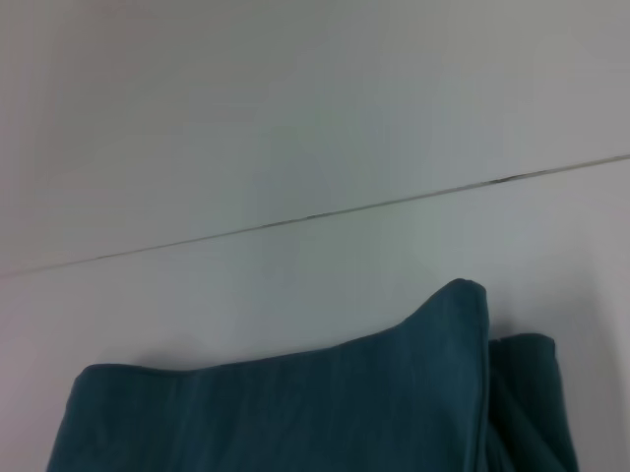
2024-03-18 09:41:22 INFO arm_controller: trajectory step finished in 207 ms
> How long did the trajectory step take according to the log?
It took 207 ms.
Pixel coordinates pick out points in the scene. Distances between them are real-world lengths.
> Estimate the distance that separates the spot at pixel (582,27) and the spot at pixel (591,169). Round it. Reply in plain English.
Measured point to point, the spot at pixel (582,27) and the spot at pixel (591,169) are 0.10 m apart.
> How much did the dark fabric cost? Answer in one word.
Unknown
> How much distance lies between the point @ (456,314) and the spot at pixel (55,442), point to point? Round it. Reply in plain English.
The 3D distance between the point @ (456,314) and the spot at pixel (55,442) comes to 0.23 m.
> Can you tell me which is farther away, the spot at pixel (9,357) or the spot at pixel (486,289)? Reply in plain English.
For the spot at pixel (9,357) versus the spot at pixel (486,289), the deeper object is the spot at pixel (9,357).
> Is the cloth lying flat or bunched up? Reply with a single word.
Bunched
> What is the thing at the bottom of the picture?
It is a piece of dark teal fabric.
